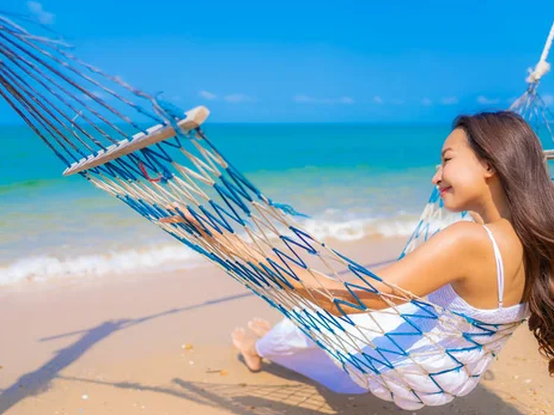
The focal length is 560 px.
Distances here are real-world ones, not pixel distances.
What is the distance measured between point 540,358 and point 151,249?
130 inches

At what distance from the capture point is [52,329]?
2997mm

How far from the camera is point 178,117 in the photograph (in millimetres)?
1093

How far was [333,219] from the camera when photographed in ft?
23.5

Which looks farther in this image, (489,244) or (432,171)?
(432,171)

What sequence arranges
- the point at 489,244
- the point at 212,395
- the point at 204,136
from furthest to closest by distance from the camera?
the point at 212,395
the point at 489,244
the point at 204,136

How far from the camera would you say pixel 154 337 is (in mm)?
2903

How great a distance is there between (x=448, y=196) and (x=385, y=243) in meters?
3.88

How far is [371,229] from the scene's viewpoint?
6.18 m

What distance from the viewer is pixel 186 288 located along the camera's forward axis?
3719 millimetres

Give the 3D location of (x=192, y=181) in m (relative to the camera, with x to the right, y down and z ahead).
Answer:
(-0.19, -0.06, 1.28)

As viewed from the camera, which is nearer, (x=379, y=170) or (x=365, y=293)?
(x=365, y=293)

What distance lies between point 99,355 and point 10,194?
7.32 metres

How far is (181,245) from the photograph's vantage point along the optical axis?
4.99 metres

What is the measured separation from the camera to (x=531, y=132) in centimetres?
150

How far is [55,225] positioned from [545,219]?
5874mm

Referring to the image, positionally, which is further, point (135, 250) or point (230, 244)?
point (135, 250)

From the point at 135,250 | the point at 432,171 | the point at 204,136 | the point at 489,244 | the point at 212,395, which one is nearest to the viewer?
the point at 204,136

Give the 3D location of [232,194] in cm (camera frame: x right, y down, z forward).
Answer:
(-10, -3, 125)

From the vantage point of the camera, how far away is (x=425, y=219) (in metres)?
2.65

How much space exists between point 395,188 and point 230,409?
28.1 feet

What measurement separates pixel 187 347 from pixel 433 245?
1740 millimetres

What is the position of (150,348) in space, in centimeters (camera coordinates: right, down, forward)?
(-62, 69, 277)
